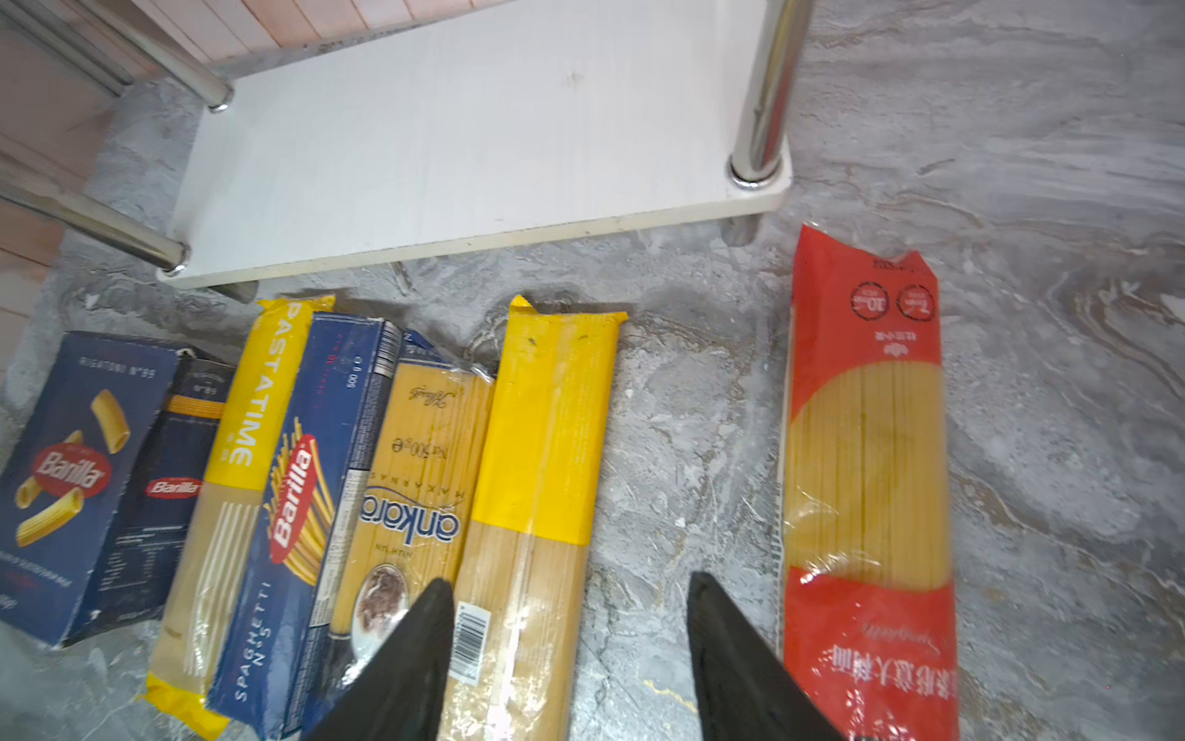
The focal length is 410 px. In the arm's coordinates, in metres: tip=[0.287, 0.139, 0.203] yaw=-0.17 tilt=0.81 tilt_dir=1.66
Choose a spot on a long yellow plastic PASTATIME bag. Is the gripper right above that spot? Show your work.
Long yellow plastic PASTATIME bag: pixel (520, 582)
Spot straight below the gripper: (636, 536)
Offset right in the picture ≈ -0.069 m
Offset up in the picture ≈ -0.023 m
Picture right, in the arm's axes = (cos(yaw), sin(yaw)) = (cos(-0.17), sin(-0.17)) = (0.986, -0.169)
Picture up, in the arm's axes = (-sin(yaw), cos(yaw)) = (0.169, 0.986)
Move = offset right · picture right + offset up · picture up = -0.069 · (0.986, -0.169) + (-0.023) · (0.169, 0.986) = (-0.072, -0.011) m
New position = tip + move = (0.287, 0.139) + (-0.072, -0.011) = (0.215, 0.128) m
Length of the move = √((-0.072)² + (-0.011)²) = 0.073 m
Lined up (within 0.02 m)? 0.073 ≥ 0.02, so no
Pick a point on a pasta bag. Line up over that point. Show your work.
Pasta bag: pixel (866, 505)
Spot straight below the gripper: (636, 536)
Offset right in the picture ≈ 0.126 m
Offset up in the picture ≈ 0.018 m
Picture right, in the arm's axes = (cos(yaw), sin(yaw)) = (cos(-0.17), sin(-0.17)) = (0.986, -0.169)
Picture up, in the arm's axes = (-sin(yaw), cos(yaw)) = (0.169, 0.986)
Move = offset right · picture right + offset up · picture up = 0.126 · (0.986, -0.169) + 0.018 · (0.169, 0.986) = (0.127, -0.004) m
New position = tip + move = (0.287, 0.139) + (0.127, -0.004) = (0.414, 0.135) m
Length of the move = √(0.127² + (-0.004)²) = 0.127 m
Lined up to begin with (within 0.02 m)? 0.127 ≥ 0.02, so no
